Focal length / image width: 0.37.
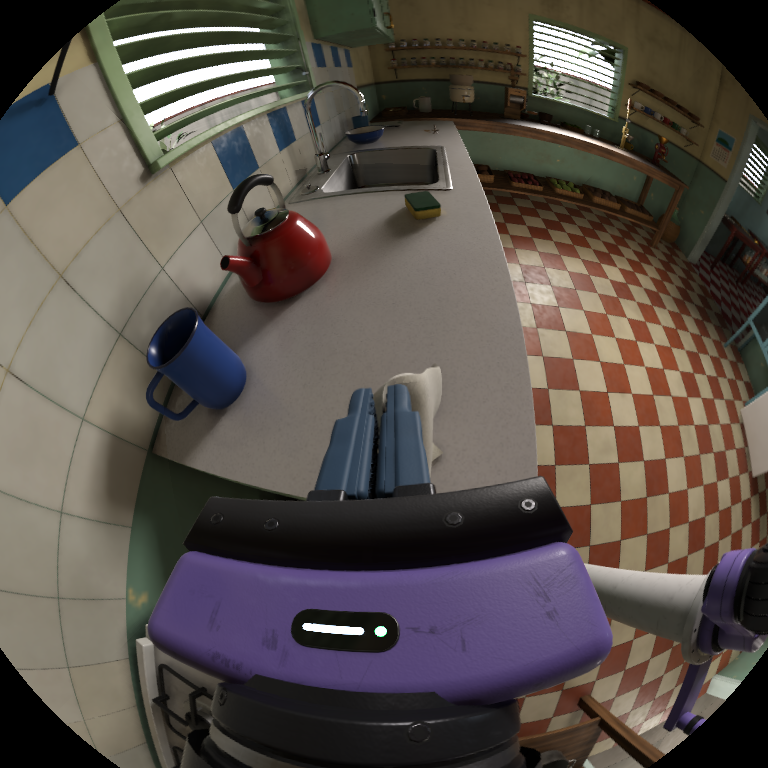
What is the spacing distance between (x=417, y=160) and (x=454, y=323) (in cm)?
100.5

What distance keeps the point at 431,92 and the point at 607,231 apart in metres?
2.166

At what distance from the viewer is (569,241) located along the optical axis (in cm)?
183.1

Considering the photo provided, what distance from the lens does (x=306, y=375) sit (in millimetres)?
409

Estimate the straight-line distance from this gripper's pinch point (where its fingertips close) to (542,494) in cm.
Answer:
10.5

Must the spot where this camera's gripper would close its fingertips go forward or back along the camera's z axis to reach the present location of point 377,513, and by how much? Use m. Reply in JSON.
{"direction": "back", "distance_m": 0.093}

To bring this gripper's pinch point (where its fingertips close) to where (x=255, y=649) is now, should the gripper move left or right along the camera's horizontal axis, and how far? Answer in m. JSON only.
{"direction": "left", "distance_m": 0.022}

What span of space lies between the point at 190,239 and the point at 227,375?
0.333 meters

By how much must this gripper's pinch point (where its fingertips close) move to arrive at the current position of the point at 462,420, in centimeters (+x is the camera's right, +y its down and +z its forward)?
(10.1, 3.3, 19.4)

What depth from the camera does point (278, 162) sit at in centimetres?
65.3

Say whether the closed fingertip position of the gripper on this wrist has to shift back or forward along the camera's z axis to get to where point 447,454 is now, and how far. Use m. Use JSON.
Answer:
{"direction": "forward", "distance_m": 0.177}

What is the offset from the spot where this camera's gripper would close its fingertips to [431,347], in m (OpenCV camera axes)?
(0.070, -0.067, 0.251)

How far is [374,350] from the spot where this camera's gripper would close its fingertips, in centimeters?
26.9

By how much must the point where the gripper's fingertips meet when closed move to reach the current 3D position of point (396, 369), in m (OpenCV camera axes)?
(0.018, -0.034, 0.241)

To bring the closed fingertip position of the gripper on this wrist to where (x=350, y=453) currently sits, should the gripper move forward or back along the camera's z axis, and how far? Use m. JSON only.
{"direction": "back", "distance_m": 0.056}

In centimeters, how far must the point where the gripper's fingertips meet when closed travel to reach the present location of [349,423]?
4.0

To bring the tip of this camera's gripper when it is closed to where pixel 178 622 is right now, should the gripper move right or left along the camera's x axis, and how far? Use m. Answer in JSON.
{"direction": "left", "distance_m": 0.042}

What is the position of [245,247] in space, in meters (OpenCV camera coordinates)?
(-0.248, -0.244, 0.419)

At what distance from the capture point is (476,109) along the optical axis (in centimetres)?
160.6

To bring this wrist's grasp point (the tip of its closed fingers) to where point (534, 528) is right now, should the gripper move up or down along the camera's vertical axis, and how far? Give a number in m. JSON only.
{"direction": "down", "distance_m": 0.017}
